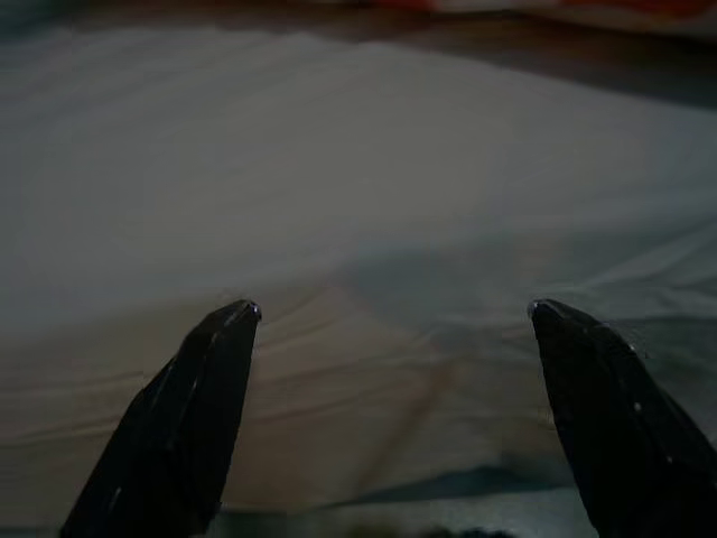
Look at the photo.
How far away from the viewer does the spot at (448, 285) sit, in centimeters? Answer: 17.2 cm
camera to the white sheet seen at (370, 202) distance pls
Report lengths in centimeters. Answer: 17.8 cm
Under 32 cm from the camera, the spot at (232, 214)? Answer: Yes
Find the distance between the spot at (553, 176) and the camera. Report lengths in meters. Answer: 0.169 m
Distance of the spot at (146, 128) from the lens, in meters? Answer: 0.239 m
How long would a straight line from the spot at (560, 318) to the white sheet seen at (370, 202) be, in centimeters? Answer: 9.6 cm
